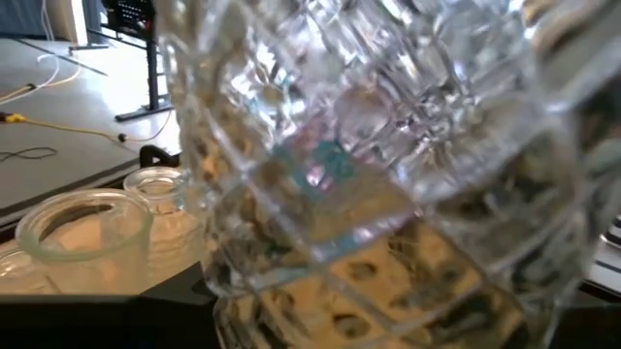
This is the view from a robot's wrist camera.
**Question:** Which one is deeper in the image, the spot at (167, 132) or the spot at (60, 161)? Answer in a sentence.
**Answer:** Ranking the spot at (60, 161) and the spot at (167, 132) by depth, the farther comes out as the spot at (167, 132).

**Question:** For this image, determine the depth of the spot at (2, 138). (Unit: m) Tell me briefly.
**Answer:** The spot at (2, 138) is at a depth of 2.13 metres.

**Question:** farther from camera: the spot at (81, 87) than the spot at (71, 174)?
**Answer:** yep

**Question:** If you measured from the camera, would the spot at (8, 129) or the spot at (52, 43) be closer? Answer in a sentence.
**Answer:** Of the two, the spot at (8, 129) and the spot at (52, 43), the one nearest the camera is the spot at (8, 129).

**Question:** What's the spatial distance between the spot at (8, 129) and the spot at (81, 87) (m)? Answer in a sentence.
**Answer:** The spot at (8, 129) and the spot at (81, 87) sit about 1.01 metres from each other.

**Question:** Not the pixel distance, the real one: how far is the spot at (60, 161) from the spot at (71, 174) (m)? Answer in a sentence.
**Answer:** The estimated distance from the spot at (71, 174) to the spot at (60, 161) is 0.18 metres.

